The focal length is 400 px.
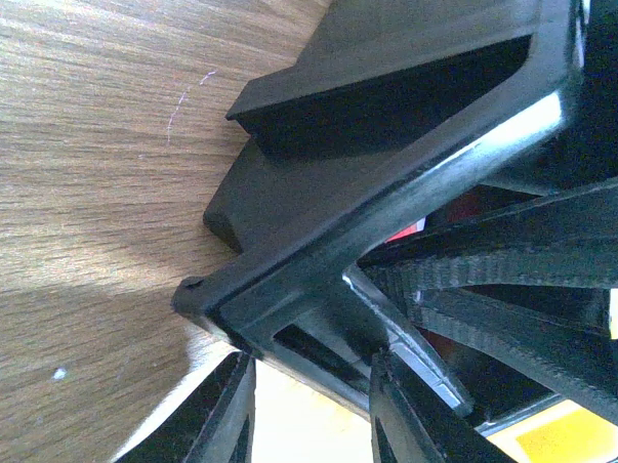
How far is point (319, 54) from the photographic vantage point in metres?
0.118

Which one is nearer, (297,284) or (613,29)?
(297,284)

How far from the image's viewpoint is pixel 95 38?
0.080 metres

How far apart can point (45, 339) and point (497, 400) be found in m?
0.129

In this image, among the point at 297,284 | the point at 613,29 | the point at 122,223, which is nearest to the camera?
the point at 297,284

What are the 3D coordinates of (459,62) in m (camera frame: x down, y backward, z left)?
(-0.027, -0.064, -0.024)

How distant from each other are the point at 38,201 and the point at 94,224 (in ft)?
0.036

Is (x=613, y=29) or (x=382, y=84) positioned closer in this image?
(x=382, y=84)

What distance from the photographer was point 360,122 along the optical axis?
0.080 metres

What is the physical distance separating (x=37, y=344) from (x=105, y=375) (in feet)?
0.050

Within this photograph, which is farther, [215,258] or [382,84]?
[215,258]

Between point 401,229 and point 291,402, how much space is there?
8.8cm

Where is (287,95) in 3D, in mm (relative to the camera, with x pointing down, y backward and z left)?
(-30, -87, 5)

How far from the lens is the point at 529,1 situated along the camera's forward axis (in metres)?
0.064

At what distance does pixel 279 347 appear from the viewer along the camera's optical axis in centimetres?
7.3

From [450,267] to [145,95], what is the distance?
2.96 inches

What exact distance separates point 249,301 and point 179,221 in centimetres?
4.1

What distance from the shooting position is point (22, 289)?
0.071 metres

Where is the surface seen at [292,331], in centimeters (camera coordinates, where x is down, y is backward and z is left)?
(1.8, -7.3, 0.3)

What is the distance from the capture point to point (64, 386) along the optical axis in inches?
3.01

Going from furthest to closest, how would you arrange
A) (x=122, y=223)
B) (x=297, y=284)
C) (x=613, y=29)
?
(x=613, y=29) → (x=122, y=223) → (x=297, y=284)

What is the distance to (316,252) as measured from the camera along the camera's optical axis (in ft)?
0.199

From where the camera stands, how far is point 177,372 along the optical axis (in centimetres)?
9.6
